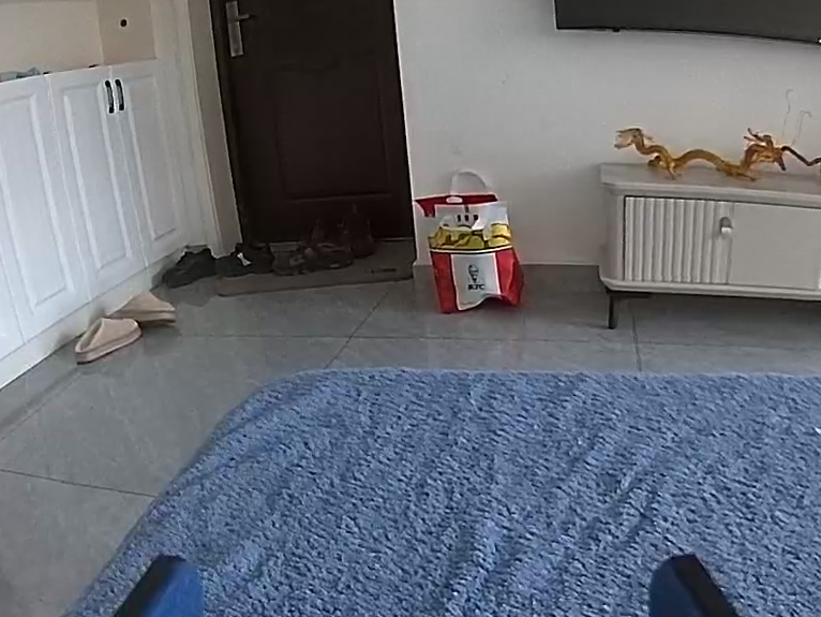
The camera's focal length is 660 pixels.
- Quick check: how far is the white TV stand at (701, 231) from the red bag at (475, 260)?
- 642 millimetres
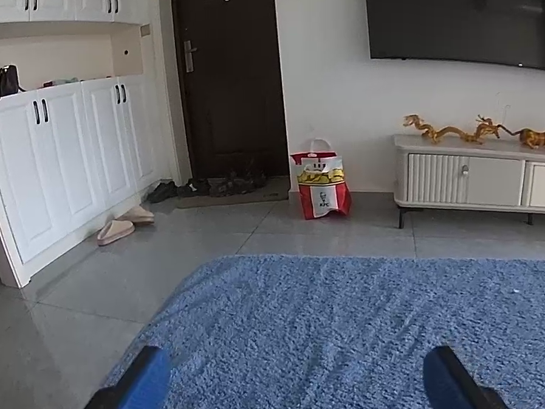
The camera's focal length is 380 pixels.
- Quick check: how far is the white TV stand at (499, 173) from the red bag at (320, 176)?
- 886 millimetres
